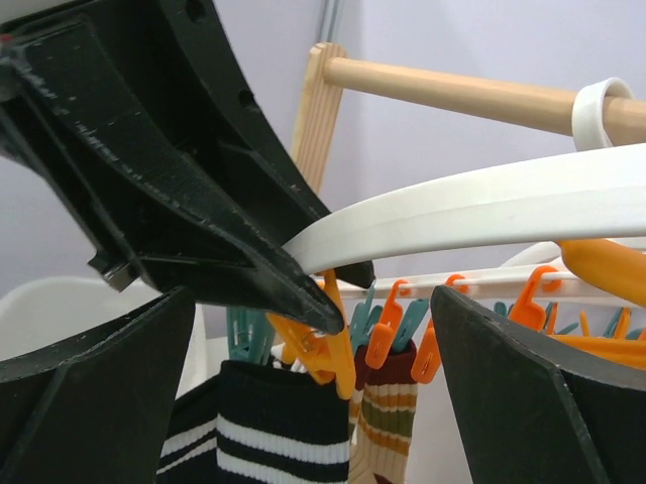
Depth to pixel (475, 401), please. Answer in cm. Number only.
10.7

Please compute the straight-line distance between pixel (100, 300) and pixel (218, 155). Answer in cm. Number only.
68.5

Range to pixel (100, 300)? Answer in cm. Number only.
71.3

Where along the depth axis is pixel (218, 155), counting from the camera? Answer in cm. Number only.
14.8

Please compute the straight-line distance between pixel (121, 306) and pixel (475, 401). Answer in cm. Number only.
75.5

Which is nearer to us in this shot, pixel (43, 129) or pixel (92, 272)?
pixel (43, 129)

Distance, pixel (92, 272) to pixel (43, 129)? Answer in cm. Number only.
71.3

